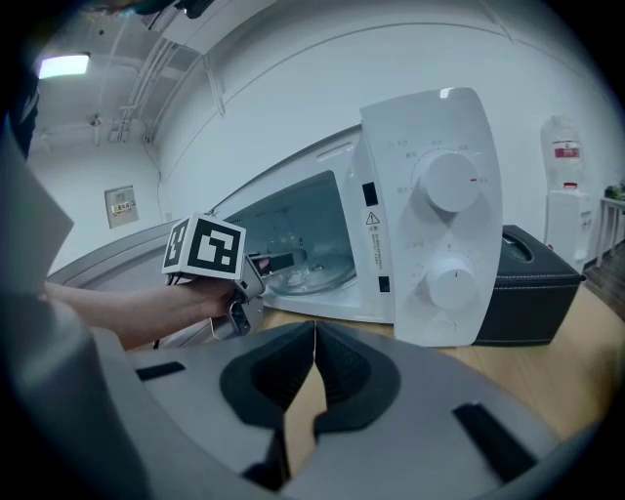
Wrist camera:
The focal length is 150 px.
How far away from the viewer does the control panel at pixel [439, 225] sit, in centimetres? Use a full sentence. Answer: The camera sees the control panel at pixel [439, 225] at a depth of 8.9 cm.
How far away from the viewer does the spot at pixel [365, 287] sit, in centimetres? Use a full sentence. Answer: The camera sees the spot at pixel [365, 287] at a depth of 18.0 cm.
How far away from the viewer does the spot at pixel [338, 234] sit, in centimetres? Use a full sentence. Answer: The camera sees the spot at pixel [338, 234] at a depth of 44.9 cm.
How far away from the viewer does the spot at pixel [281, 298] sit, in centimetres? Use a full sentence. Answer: The camera sees the spot at pixel [281, 298] at a depth of 27.9 cm.
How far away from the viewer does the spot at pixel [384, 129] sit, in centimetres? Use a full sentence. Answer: The camera sees the spot at pixel [384, 129] at a depth of 8.4 cm.
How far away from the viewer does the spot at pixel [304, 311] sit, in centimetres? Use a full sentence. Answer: The camera sees the spot at pixel [304, 311] at a depth of 25.6 cm.
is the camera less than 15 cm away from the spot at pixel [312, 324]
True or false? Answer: True.
